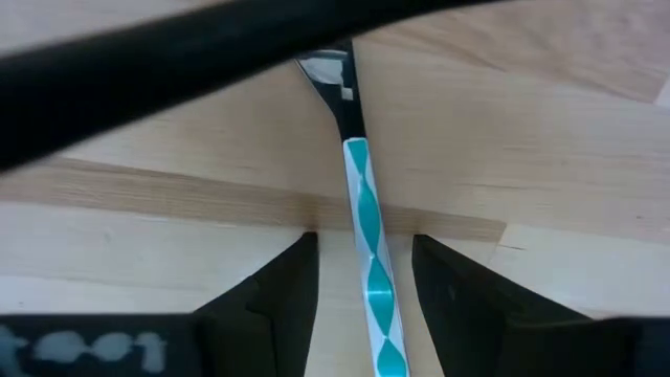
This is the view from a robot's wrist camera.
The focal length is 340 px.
1. Let me know the depth of the teal-handled knife.
1: 0.099 m 2: 0.435 m 3: 0.208 m
1
2. how much do i slide the jaws over and up or down so they're lined up on the teal-handled knife
1: 0.013 m left, 0.056 m up 2: 0.013 m left, 0.056 m down
1
